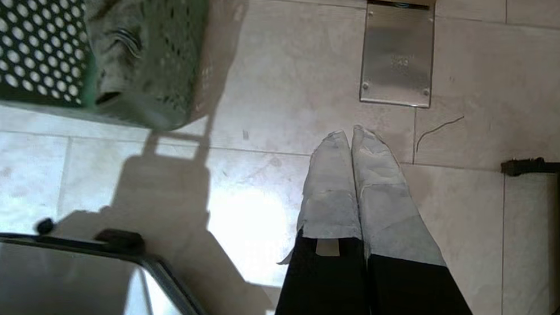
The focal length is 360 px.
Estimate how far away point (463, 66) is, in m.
0.816
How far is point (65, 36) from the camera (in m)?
0.693
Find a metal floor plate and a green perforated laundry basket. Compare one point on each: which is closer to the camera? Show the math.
Metal floor plate: at (400, 26), depth ≈ 81.1 cm
Green perforated laundry basket: at (25, 67), depth ≈ 60.0 cm
Compare the depths: 60.0 < 81.1
Closer: green perforated laundry basket
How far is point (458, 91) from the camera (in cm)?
81.5
